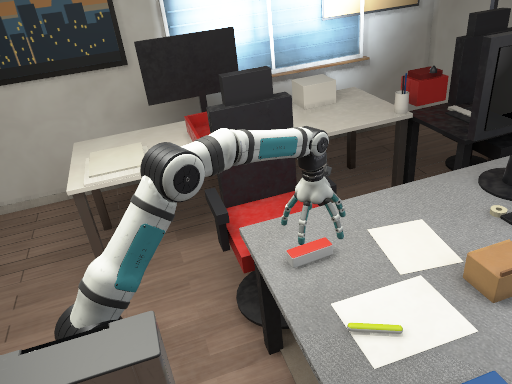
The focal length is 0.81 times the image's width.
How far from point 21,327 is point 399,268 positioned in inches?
87.92

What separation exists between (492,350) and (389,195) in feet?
2.986

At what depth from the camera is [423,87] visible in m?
2.966

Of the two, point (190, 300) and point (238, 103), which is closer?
point (238, 103)

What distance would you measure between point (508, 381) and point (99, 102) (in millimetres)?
3453

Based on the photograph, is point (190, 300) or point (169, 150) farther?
point (190, 300)

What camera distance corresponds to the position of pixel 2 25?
3118 mm

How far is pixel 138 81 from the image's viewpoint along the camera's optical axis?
3.640m

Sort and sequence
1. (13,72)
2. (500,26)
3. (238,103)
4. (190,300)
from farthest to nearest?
(13,72)
(500,26)
(190,300)
(238,103)

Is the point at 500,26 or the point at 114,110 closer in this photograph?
the point at 500,26

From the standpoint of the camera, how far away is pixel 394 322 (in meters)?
1.345

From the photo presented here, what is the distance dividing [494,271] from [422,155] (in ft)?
9.208

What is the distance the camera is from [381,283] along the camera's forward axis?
1.507 m

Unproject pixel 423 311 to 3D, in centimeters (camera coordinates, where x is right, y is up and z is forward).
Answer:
(54.8, -39.1, 137.3)

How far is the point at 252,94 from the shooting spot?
84.53 inches

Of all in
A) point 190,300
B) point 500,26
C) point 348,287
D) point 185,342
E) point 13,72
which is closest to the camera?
point 348,287

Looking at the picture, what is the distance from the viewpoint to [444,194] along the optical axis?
1977 mm

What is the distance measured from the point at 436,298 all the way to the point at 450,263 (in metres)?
0.205

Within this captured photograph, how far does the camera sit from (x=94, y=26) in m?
3.309

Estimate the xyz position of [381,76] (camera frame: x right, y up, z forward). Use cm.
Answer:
(130.7, 120.3, 437.3)

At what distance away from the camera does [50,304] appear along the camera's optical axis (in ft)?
8.781

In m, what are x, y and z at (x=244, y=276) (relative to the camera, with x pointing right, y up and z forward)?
(-0.075, -0.549, 2.727)

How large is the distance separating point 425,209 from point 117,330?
1570 millimetres
